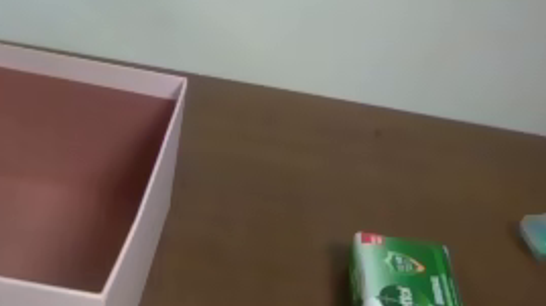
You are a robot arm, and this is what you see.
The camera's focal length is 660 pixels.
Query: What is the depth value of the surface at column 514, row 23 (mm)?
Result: Roughly 605 millimeters from the viewpoint.
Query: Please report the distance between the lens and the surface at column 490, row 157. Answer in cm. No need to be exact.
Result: Roughly 59 centimeters from the viewpoint.
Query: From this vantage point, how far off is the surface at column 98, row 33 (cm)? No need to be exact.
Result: The surface at column 98, row 33 sits about 61 centimeters away.
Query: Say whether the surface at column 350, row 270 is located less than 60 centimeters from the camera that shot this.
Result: yes
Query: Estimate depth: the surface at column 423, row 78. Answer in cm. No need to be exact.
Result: 63 centimeters.
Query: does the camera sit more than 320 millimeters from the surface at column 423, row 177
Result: yes
